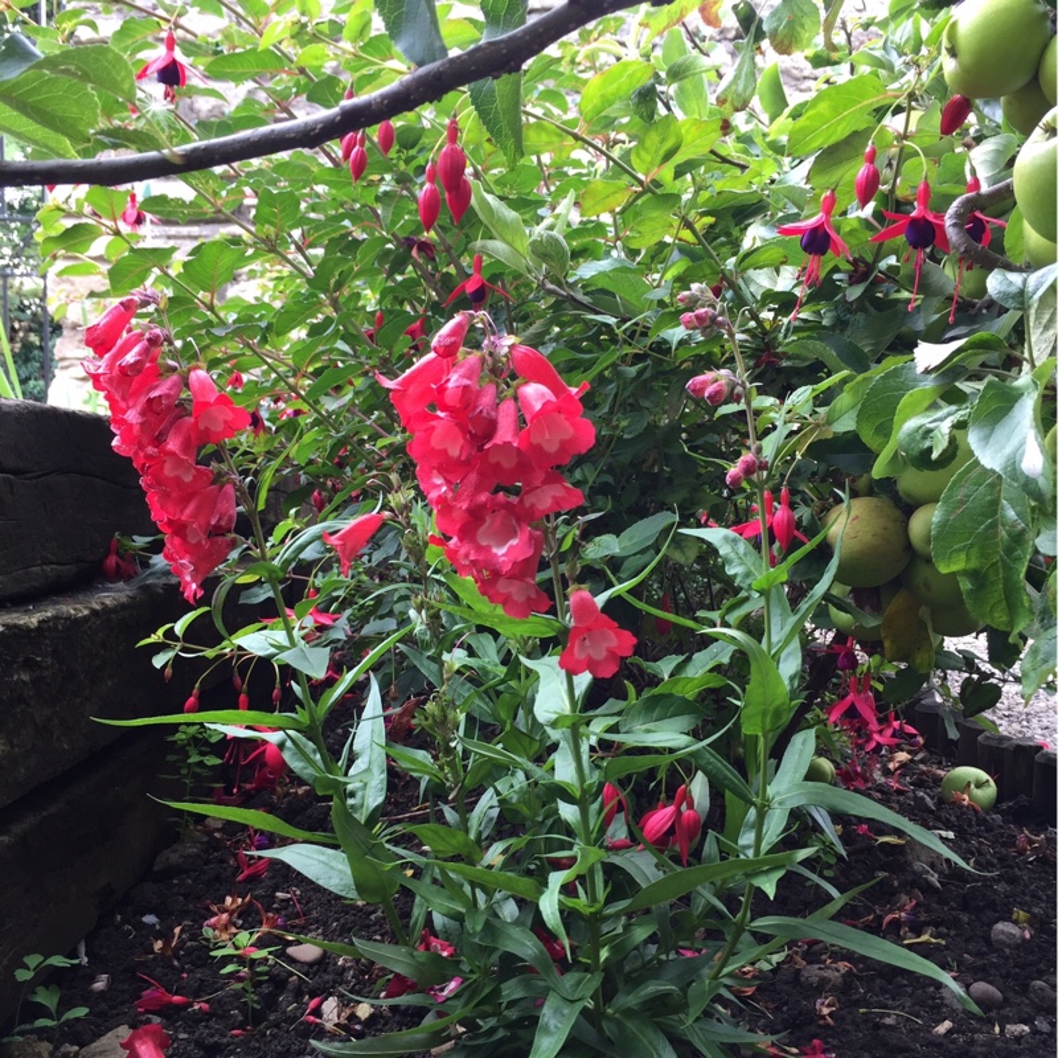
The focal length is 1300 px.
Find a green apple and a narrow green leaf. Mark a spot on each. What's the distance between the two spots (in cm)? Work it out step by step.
Green apple: pixel (869, 541), depth ≈ 79.8 cm
Narrow green leaf: pixel (861, 947), depth ≈ 74.1 cm
Offset across the image ≈ 23.1 cm
Depth offset = 79.8 − 74.1 = 5.7 cm
Total distance = √(offset across the image² + depth offset²) = √(23.1² + 5.7²) = 23.8 cm
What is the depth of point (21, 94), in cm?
52.6
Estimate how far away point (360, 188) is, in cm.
103.2
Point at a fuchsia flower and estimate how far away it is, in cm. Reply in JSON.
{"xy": [977, 236], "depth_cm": 77.2}
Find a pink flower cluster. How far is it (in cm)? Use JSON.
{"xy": [167, 438], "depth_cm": 81.1}
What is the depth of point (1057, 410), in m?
0.65
